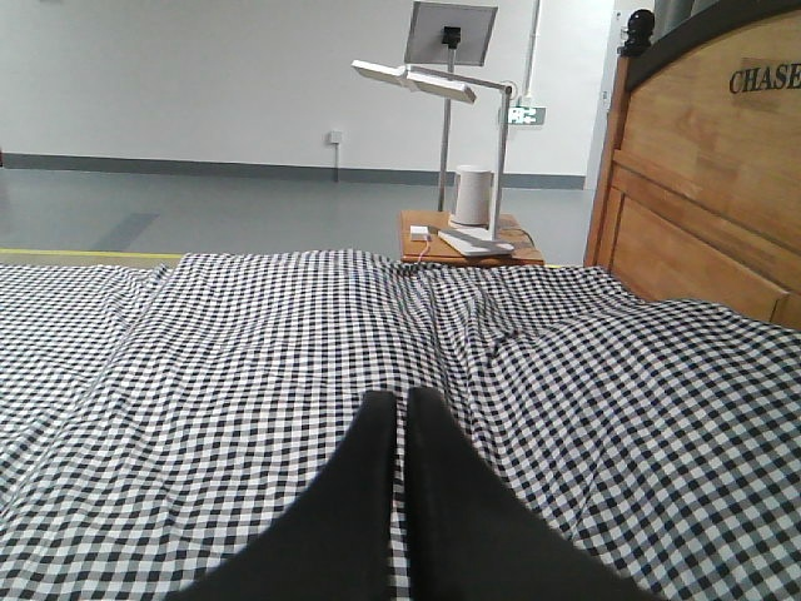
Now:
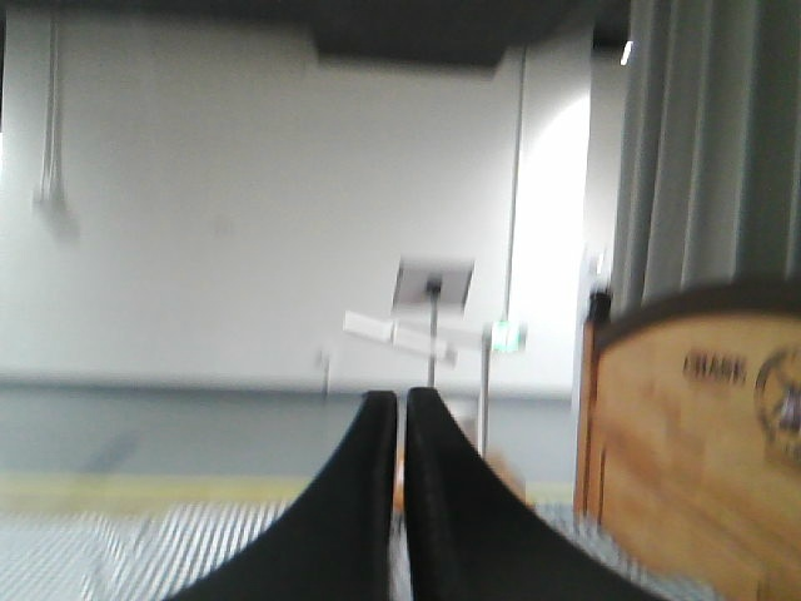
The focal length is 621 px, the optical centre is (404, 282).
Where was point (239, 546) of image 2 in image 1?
[255, 283]
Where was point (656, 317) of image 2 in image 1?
[705, 31]
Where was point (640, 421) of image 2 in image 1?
[668, 155]
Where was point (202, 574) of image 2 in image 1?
[221, 302]
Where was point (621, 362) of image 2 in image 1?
[657, 92]
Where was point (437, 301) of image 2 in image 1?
[454, 54]
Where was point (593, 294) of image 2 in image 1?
[634, 15]
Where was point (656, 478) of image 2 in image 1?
[678, 212]
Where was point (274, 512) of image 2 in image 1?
[288, 254]
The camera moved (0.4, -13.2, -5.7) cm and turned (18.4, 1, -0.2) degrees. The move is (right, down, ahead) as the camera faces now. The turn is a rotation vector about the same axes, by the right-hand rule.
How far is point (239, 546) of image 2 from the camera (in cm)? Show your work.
Same point in image 1: (255, 283)
Lens distortion: small
With the camera's turn undone = (255, 283) rotated by (-18.4, -1, 0.2) degrees = (235, 490)
Shift in y = 490 - 546 = -56 px
Pixels from centre = 490 - 282 = 208 px
Depth = (focal length * move down - pixels from centre * move ahead) / shift = (621 * (-13.2) - 208 * (-5.7)) / (-56) = (-8197.2 - (-1185.6)) / (-56) = -7011.6 / (-56) = 125.2 cm
